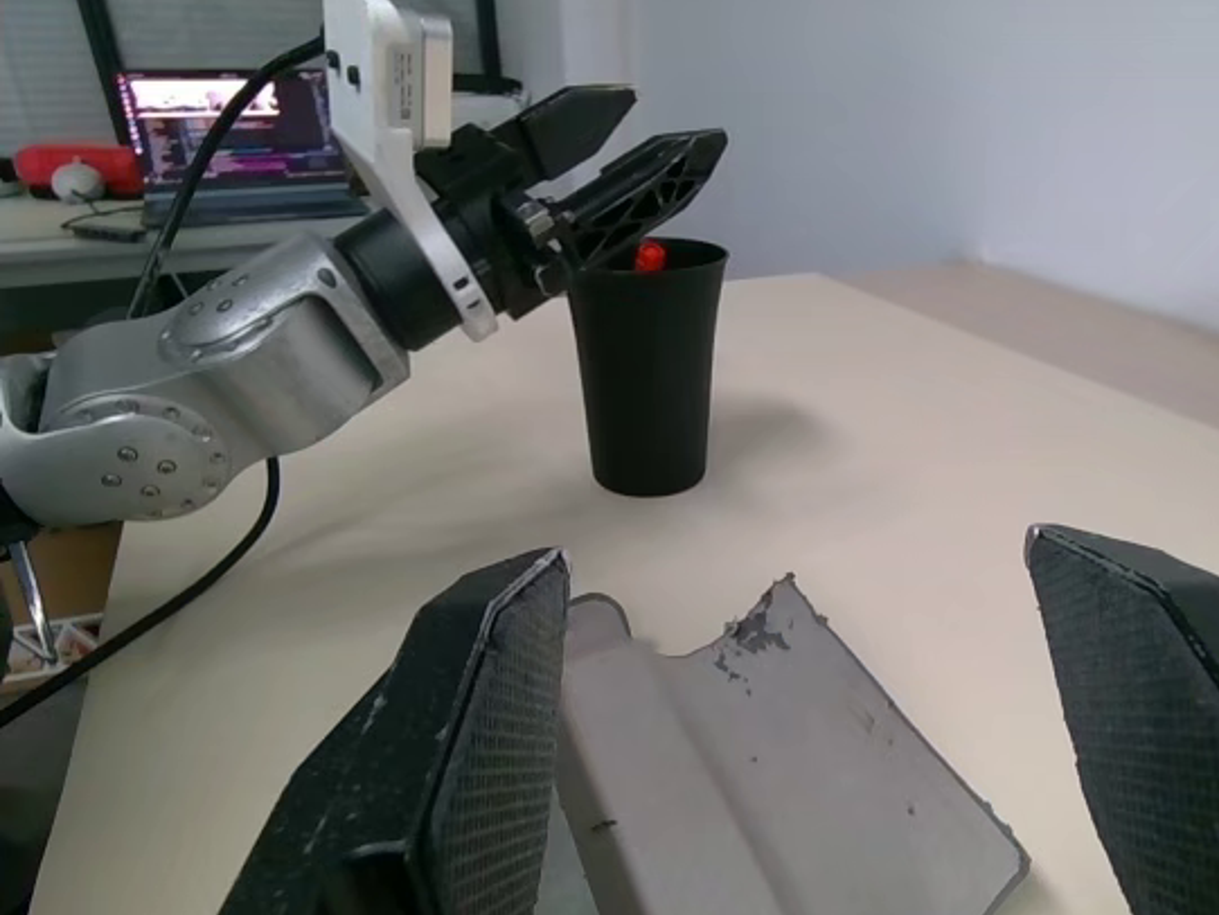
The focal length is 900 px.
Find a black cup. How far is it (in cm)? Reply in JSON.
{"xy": [627, 370], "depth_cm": 40.5}
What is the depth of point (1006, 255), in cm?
88.2
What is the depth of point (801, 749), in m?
0.27
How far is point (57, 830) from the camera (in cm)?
25.7
